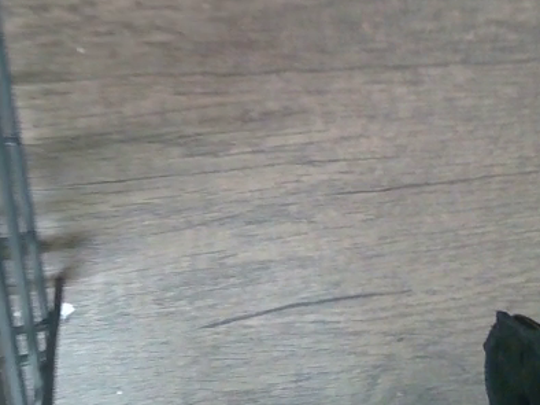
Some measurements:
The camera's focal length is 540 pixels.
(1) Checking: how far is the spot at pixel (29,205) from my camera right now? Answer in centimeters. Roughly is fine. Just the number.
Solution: 18
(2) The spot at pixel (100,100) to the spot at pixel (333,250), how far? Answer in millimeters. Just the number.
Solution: 101
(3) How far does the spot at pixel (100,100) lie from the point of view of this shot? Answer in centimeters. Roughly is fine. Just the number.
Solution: 18
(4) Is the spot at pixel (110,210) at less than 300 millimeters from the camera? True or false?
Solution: True.
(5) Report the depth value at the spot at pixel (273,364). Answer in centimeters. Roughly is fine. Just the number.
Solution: 21
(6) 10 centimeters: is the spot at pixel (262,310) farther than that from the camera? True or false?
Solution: True.
